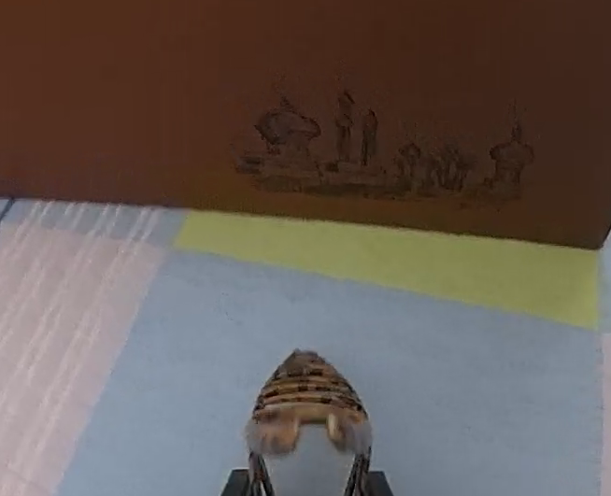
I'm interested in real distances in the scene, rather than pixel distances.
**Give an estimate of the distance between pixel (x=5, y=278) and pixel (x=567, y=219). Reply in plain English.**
Measured in 3D, the distance from pixel (x=5, y=278) to pixel (x=567, y=219) is 19.6 centimetres.

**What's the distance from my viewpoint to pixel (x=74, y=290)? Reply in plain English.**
By my estimate, pixel (x=74, y=290) is 22.5 centimetres from the camera.

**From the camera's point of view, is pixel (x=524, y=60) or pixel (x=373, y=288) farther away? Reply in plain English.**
Comparing pixel (x=524, y=60) and pixel (x=373, y=288), the more distant object is pixel (x=373, y=288).

